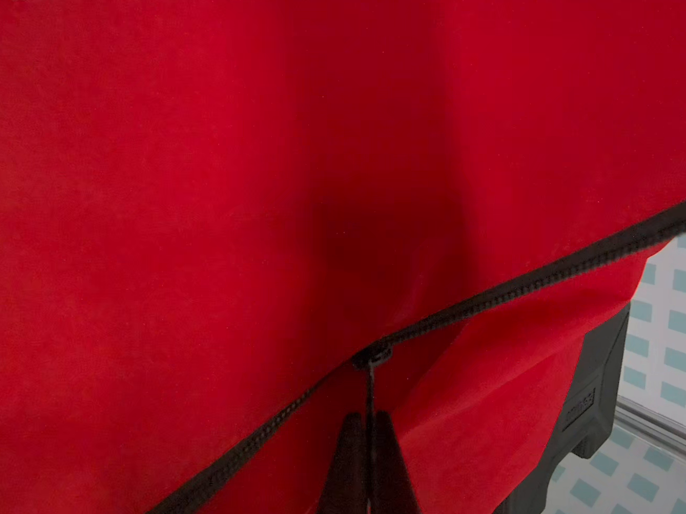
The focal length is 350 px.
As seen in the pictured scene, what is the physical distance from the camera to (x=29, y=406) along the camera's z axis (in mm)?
95

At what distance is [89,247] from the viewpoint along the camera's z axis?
0.09 m

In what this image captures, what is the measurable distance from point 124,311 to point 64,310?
0.01m

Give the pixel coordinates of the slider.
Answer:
(372,357)

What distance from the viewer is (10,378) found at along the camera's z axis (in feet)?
0.31

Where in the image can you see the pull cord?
[370, 388]

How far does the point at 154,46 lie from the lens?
90mm

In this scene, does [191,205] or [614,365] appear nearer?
[191,205]

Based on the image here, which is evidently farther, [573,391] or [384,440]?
[573,391]

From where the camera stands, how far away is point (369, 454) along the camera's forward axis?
3.20 inches

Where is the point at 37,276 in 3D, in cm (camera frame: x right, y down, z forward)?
(-7.4, 0.4, 9.3)

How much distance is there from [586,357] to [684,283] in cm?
23.6

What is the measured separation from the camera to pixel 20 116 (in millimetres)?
92

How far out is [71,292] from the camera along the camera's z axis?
9.4cm

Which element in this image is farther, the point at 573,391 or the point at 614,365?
the point at 614,365

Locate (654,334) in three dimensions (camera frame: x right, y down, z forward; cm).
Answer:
(47.4, 10.9, 50.4)

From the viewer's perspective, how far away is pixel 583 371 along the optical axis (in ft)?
1.19

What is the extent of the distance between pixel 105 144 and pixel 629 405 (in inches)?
30.16

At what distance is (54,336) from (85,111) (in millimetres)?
53
